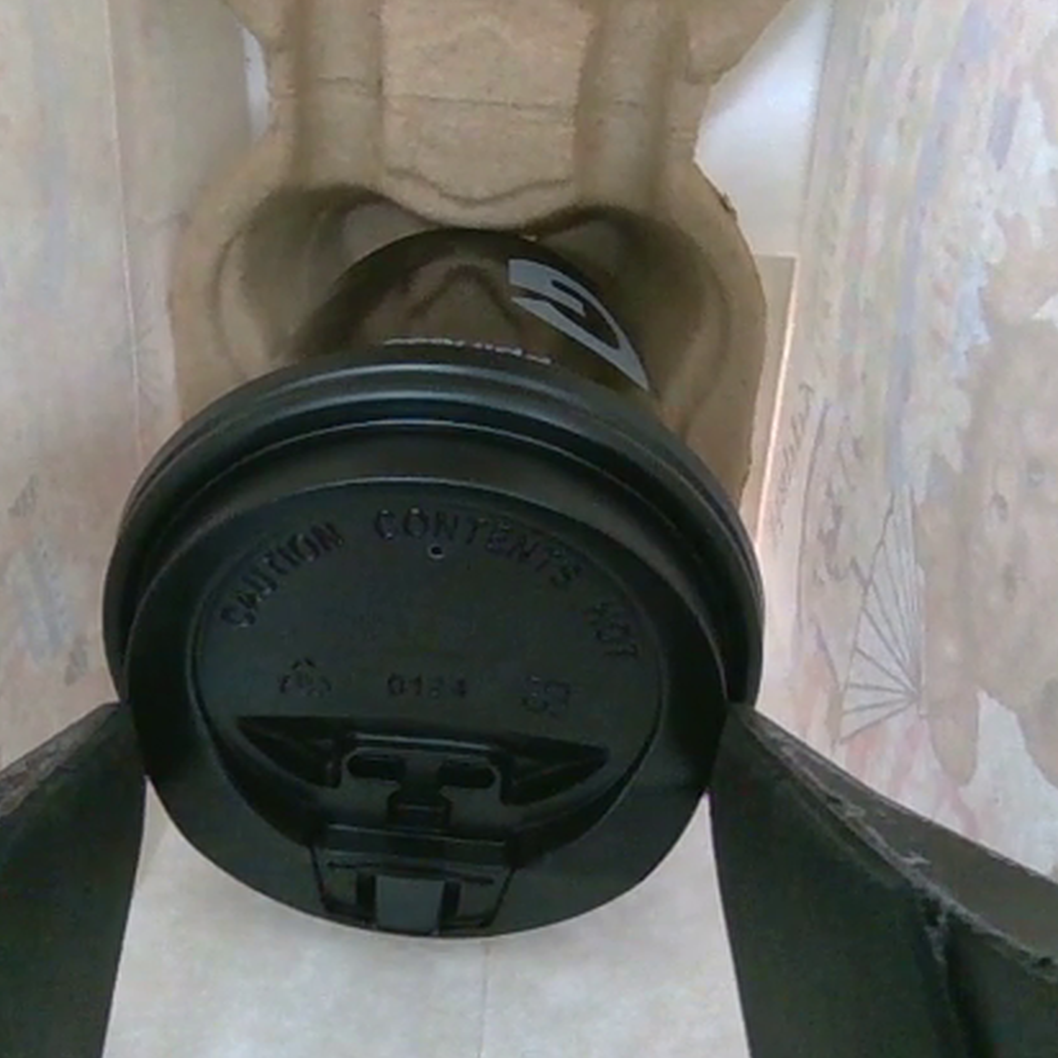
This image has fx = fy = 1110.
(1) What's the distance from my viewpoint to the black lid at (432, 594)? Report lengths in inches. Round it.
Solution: 5 inches
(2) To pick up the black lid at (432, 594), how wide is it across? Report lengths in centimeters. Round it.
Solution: 8 centimeters
